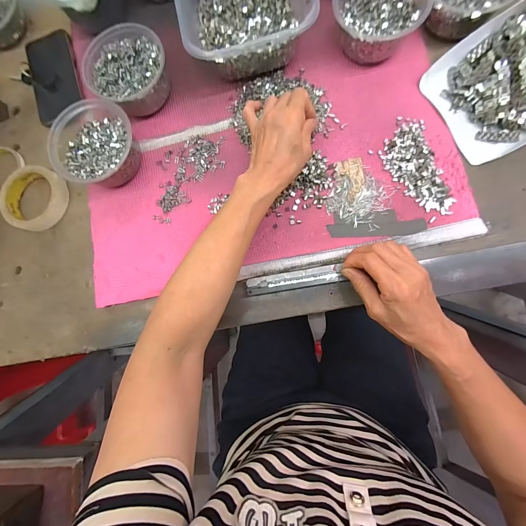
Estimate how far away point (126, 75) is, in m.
0.365
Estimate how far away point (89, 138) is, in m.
0.355
